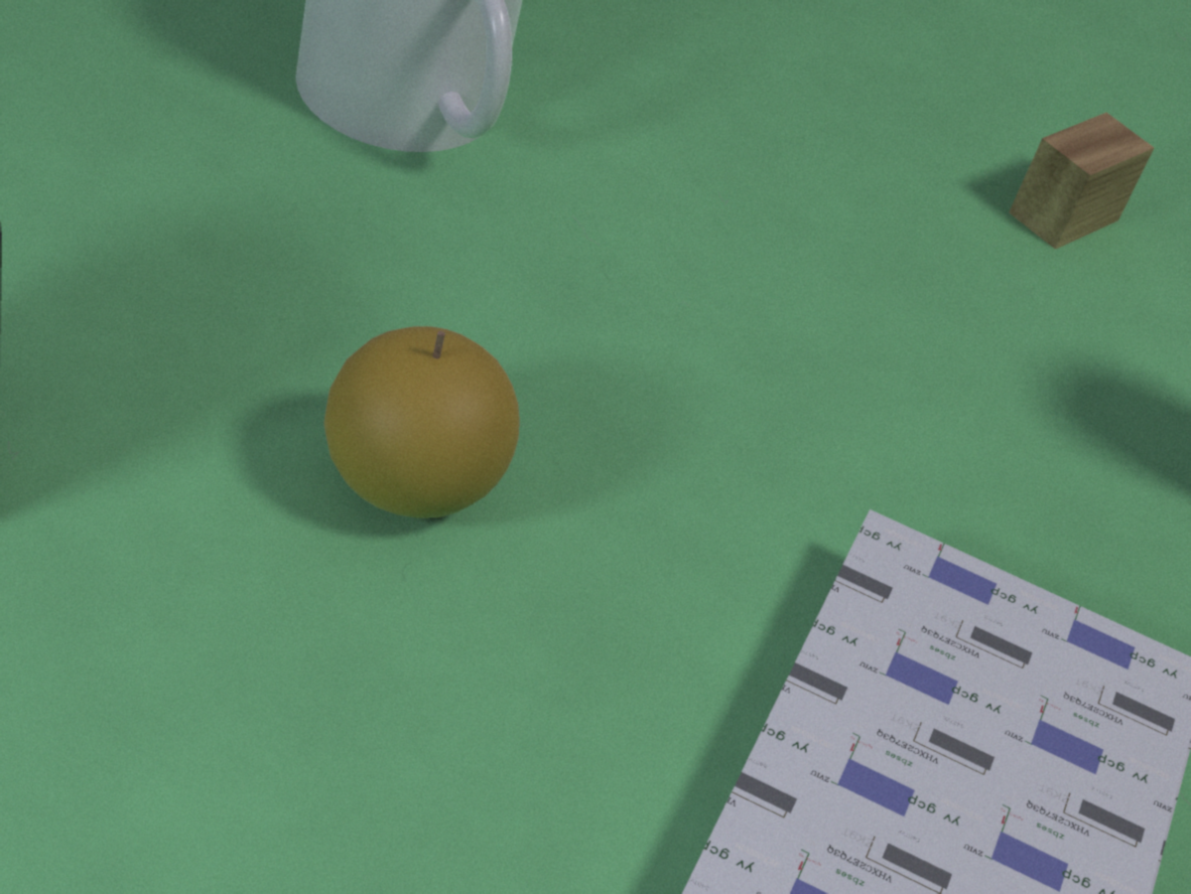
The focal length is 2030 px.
the mug at (407, 69)–the block at (1081, 180) distance = 0.292 metres
range to the block at (1081, 180) = 0.873 metres
lens-to-mug at (407, 69) distance = 0.818 metres
